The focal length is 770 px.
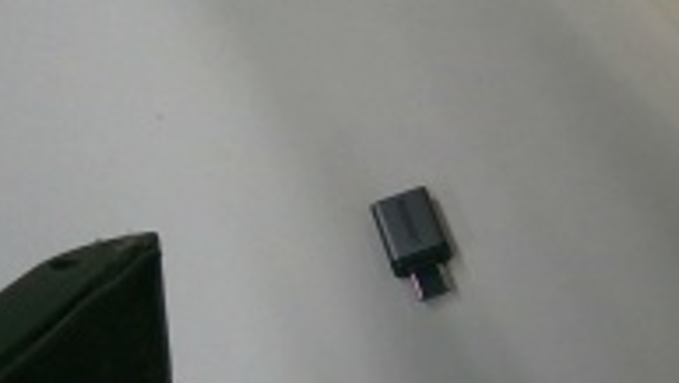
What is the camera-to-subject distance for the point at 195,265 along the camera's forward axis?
195 millimetres

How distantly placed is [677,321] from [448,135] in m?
0.074

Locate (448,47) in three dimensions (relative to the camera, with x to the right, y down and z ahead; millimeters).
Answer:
(31, -40, 212)

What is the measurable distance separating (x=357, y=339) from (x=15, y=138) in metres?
0.109

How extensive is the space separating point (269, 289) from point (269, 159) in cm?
3.6

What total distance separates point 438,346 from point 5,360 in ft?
0.398

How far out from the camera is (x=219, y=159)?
20.7 centimetres

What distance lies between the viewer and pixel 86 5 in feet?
0.779

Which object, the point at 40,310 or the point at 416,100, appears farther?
the point at 416,100

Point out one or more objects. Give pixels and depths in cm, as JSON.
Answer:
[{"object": "adapter", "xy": [413, 240], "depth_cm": 18.0}]

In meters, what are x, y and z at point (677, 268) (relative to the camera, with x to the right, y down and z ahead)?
(0.081, 0.019, 0.174)

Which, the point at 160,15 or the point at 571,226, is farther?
the point at 160,15

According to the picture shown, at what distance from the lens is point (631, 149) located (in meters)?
0.190

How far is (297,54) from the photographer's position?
0.219 metres

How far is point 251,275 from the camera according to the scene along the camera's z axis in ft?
0.627

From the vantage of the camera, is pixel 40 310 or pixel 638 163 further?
pixel 638 163

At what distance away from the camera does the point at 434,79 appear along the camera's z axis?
209mm

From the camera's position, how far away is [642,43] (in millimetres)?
204
